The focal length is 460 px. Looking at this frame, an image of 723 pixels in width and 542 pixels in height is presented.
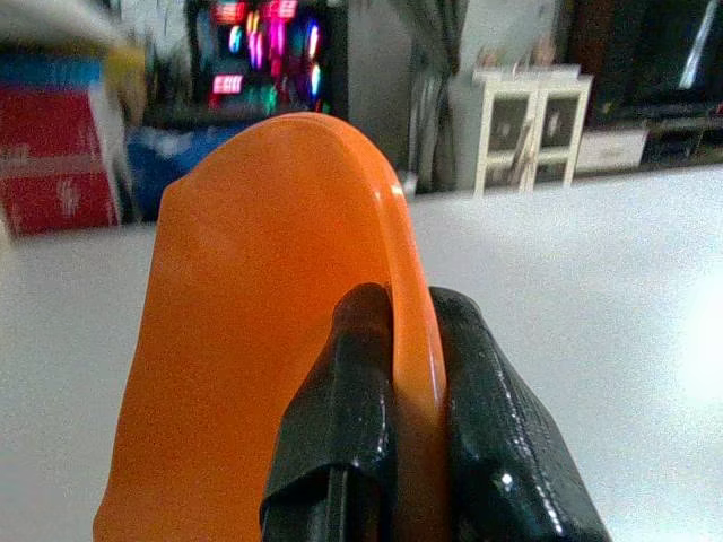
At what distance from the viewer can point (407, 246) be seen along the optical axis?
74 mm

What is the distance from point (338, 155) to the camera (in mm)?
98

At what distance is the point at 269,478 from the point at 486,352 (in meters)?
0.034

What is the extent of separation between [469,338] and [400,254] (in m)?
0.017

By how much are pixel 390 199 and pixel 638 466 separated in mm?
294

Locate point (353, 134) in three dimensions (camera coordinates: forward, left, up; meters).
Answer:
(0.094, 0.002, 0.028)

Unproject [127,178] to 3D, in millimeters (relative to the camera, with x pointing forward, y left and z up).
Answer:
(718, 370, 146)

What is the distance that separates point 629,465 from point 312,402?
11.72 inches

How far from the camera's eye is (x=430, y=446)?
6.0 centimetres

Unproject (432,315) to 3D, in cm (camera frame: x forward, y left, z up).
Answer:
(7.0, -1.0, -0.7)

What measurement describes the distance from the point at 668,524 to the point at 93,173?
0.772 metres

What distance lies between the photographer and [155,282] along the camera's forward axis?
171mm

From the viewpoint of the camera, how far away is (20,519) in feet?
0.772

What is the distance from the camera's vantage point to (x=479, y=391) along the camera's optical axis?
6.1 centimetres

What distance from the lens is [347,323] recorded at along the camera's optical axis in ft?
0.245

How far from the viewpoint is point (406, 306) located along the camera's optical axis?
6.9 centimetres

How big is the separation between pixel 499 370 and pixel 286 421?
3.0 centimetres

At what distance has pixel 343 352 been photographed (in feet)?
0.220
